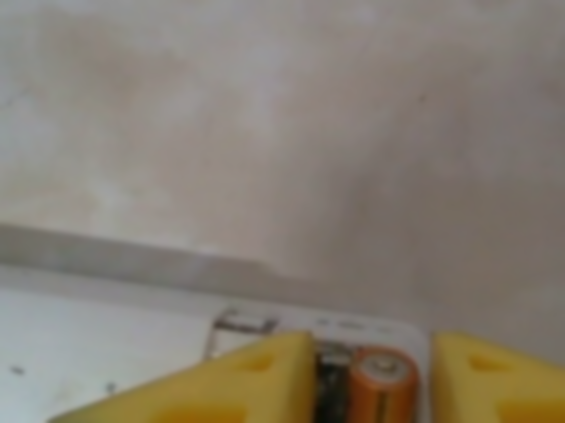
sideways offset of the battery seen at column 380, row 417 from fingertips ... Right by 0.1 cm.
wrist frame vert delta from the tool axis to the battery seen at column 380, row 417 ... Down by 0.1 cm.
